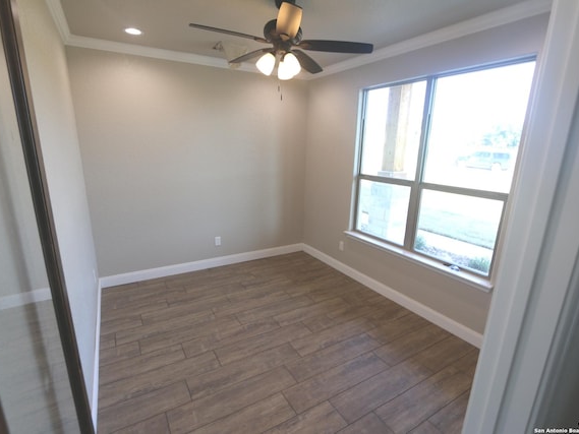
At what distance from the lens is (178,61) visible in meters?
3.20

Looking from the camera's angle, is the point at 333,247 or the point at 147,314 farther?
the point at 333,247

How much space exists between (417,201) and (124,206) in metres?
3.14

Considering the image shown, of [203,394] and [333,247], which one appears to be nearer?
[203,394]

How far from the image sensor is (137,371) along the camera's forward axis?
2.13 metres

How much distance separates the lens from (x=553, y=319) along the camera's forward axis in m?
0.54

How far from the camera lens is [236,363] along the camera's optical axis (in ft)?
7.28

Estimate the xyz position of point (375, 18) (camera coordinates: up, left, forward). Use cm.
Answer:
(153, -67, 220)

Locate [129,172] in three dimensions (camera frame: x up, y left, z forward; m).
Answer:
(0.49, 1.75, 3.21)

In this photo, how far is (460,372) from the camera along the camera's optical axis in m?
2.13

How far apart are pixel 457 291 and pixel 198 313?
7.91ft

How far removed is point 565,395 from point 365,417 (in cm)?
139

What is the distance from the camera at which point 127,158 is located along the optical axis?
3168 millimetres

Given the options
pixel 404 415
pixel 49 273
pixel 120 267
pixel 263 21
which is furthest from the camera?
pixel 120 267

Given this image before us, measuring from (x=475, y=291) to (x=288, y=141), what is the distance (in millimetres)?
2851

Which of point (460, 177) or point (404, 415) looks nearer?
point (404, 415)

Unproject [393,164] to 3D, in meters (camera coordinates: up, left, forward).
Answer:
(0.57, -1.12, 3.07)

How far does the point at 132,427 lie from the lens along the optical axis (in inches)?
67.5

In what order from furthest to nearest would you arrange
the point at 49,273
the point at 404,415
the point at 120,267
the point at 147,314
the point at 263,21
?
1. the point at 120,267
2. the point at 147,314
3. the point at 263,21
4. the point at 404,415
5. the point at 49,273

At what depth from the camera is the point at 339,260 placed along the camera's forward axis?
3.86 meters

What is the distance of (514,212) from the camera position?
1.91ft

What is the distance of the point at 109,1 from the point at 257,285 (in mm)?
2846

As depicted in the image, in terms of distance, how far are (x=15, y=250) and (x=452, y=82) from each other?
300cm
